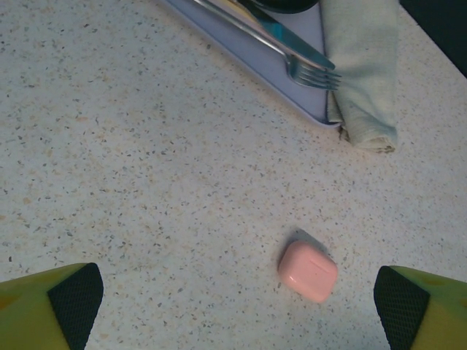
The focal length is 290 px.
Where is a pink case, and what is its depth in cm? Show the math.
Pixel: (308, 271)
Edge pixels: (296, 290), (321, 252)
Span in pixels = sqrt((321 - 296)^2 + (290 - 252)^2) = 45 px
Real span: about 4.3 cm
Depth = focal length * real span / span in pixels = 290 * 4.3 / 45 = 27.7 cm
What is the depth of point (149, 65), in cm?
23.9
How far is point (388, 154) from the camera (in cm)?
34.8
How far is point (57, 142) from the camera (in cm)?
20.7
